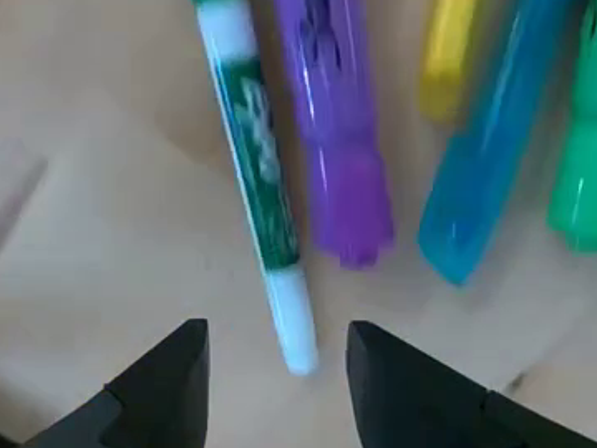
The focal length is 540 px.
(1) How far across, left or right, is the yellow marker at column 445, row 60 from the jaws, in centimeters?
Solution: 3 cm to the right
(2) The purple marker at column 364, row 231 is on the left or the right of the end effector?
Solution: right
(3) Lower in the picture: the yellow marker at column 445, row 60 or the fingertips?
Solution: the fingertips
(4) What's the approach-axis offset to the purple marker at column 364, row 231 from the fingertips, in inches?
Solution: 1 in
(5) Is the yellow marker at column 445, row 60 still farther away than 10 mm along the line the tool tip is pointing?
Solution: yes
